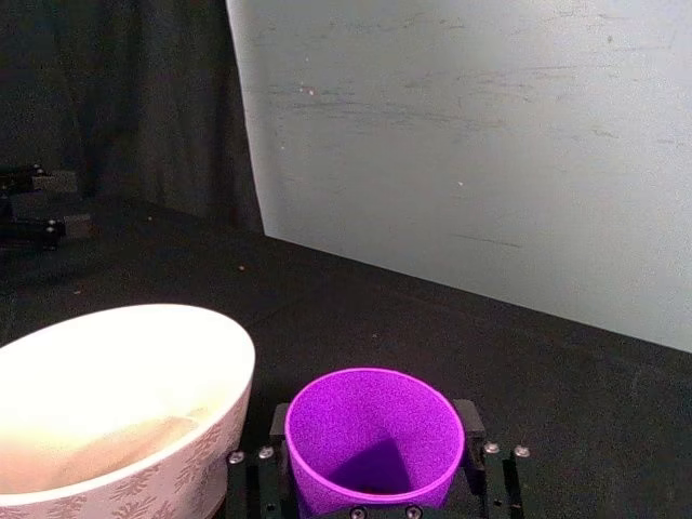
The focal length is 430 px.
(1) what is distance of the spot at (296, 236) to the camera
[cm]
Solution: 98.0 centimetres
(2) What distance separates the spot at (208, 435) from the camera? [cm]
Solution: 16.5 centimetres
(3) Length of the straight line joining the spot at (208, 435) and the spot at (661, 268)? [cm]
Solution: 63.7 centimetres
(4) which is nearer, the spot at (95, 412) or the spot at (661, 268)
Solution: the spot at (95, 412)
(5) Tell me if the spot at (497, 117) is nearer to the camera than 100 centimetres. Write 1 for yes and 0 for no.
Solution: 1
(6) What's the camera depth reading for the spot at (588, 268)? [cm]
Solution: 63.0 centimetres
